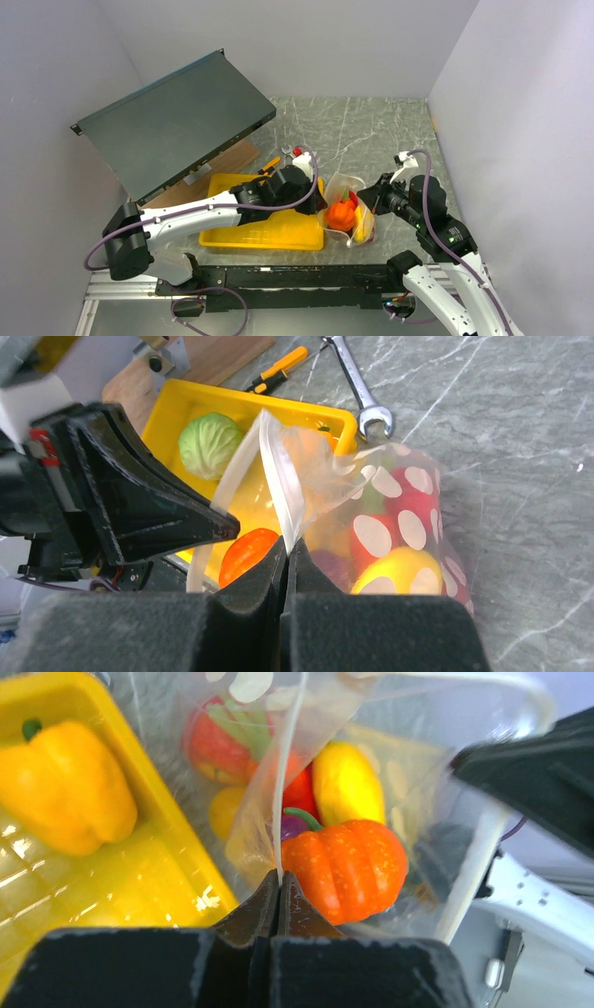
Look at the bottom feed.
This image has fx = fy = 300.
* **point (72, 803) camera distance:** 187 mm
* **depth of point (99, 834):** 205 mm
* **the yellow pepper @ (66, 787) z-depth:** 183 mm
